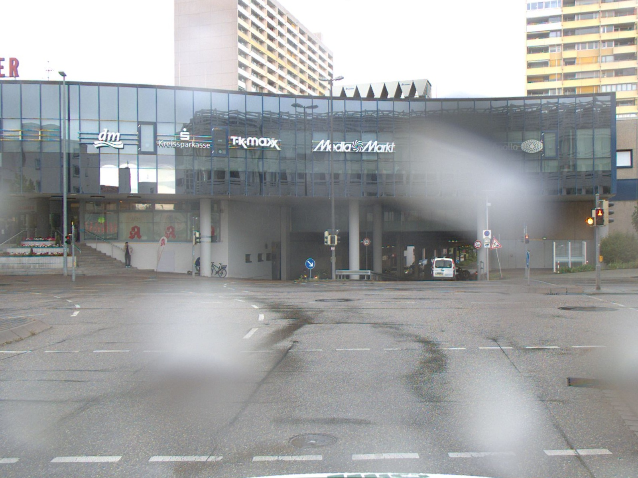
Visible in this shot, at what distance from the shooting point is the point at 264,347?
32.3ft

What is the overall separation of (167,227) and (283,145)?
419 inches

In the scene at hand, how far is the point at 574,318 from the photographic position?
1333 centimetres

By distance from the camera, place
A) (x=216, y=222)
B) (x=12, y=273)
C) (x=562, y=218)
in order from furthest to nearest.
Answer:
(x=562, y=218) > (x=216, y=222) > (x=12, y=273)

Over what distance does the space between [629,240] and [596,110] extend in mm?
9224

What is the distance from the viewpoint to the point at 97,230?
4774 cm

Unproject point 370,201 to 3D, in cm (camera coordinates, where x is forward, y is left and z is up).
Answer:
(5351, -431, 295)

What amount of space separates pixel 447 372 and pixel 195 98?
39.3 meters

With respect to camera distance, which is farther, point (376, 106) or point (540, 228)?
point (540, 228)

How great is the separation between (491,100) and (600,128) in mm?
8007

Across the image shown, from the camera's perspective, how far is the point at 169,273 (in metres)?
46.3

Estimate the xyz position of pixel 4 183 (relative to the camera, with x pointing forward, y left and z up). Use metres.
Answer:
(42.06, 20.13, 3.37)

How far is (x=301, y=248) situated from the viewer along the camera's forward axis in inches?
2568

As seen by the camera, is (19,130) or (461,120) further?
(461,120)

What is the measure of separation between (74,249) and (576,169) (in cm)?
3431

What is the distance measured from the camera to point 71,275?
42331 millimetres

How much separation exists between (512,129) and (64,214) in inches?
1342

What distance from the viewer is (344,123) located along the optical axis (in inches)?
1846

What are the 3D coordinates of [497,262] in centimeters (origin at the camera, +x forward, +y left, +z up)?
(5480, -1533, -191)

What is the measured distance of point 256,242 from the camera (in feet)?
180

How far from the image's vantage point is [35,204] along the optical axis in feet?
158

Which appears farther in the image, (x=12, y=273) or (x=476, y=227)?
(x=476, y=227)

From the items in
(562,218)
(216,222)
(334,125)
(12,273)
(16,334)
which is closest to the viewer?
(16,334)
